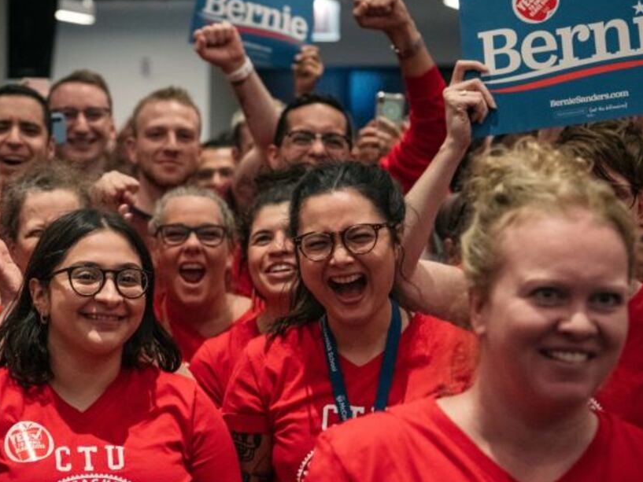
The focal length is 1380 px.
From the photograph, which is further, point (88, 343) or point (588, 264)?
point (88, 343)

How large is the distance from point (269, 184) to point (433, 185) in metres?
1.11

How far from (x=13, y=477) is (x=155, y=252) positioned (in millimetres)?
1501

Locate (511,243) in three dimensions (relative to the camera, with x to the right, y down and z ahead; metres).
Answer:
(0.29, 0.00, 2.16)

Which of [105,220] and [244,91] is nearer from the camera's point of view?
[105,220]

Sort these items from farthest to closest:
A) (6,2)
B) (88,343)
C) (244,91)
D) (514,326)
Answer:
(6,2) > (244,91) > (88,343) > (514,326)

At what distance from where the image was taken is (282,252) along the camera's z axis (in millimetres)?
3943

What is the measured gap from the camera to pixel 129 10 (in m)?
19.1

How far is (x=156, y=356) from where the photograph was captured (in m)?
3.23

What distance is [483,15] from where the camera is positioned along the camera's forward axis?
11.8 ft

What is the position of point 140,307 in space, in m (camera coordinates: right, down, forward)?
(-0.41, 0.15, 3.13)

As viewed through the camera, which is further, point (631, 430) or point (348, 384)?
point (348, 384)

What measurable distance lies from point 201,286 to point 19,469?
135 centimetres

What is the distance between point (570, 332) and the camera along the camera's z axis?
6.81 feet

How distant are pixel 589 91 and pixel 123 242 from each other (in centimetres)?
124

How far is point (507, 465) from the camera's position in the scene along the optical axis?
7.05ft

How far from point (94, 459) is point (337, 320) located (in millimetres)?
665

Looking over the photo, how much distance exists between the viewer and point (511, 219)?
7.20 ft

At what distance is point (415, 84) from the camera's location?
13.2 ft

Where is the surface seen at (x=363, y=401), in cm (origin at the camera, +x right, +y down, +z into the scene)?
(9, 36, 312)

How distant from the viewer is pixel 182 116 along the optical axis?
5.53 meters

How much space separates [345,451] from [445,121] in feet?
6.62

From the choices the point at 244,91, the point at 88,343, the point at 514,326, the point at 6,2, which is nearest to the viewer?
the point at 514,326
